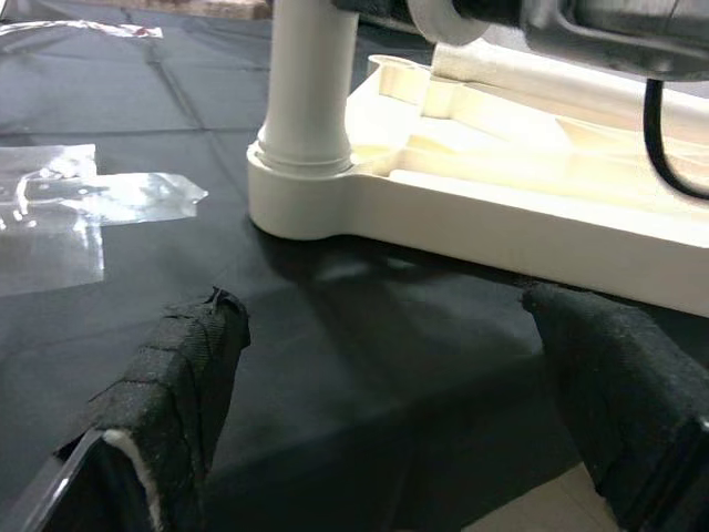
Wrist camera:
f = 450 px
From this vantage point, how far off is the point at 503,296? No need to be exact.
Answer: around 23 centimetres
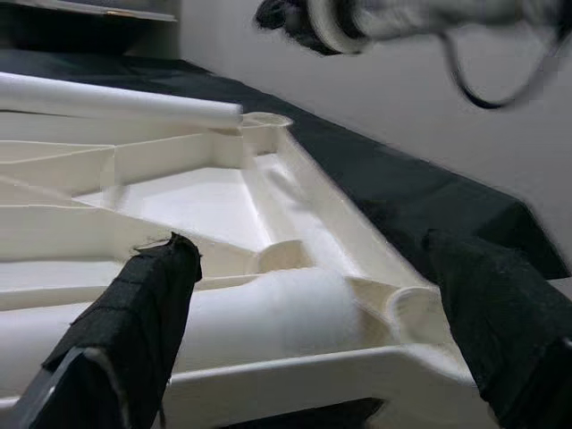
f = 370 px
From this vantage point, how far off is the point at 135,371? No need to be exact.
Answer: around 7 centimetres
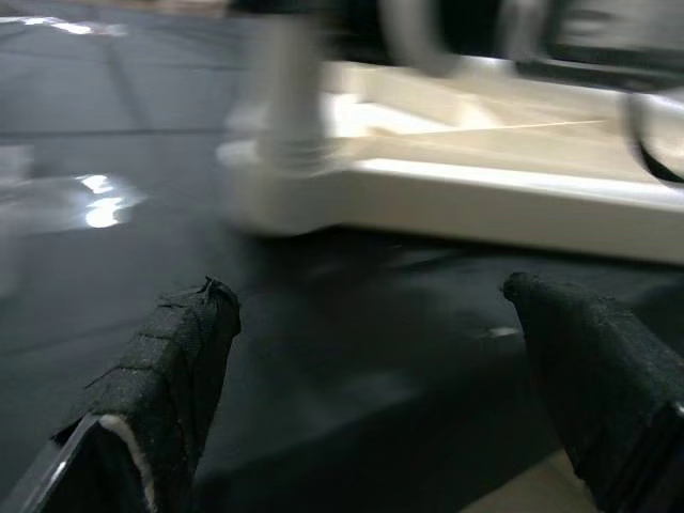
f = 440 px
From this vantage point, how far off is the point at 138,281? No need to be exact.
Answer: around 19 centimetres
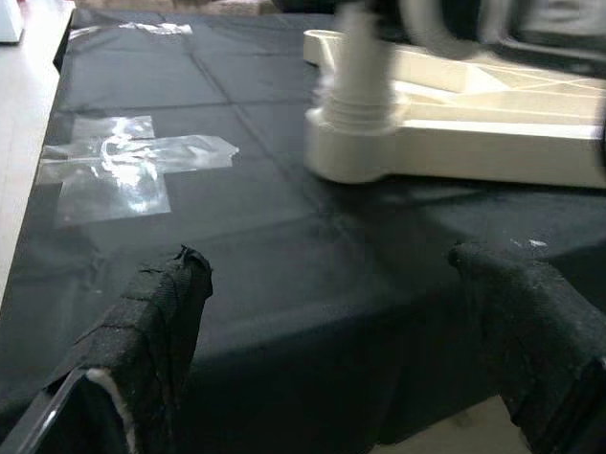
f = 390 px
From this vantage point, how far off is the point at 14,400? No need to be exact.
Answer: around 13 centimetres
